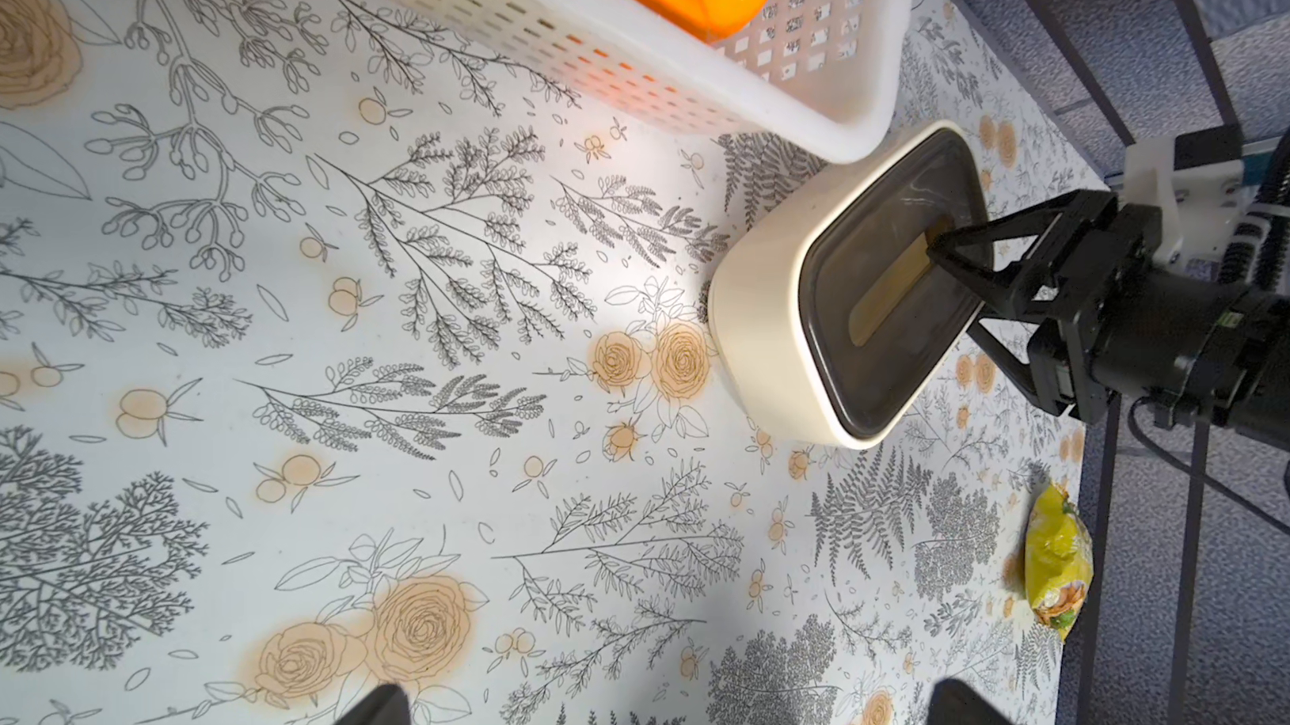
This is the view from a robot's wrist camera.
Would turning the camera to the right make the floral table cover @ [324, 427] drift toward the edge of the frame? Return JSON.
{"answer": "yes"}
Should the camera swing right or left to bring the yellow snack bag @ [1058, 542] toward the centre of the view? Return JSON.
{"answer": "right"}
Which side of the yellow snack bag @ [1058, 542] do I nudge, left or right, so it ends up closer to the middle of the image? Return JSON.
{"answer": "right"}
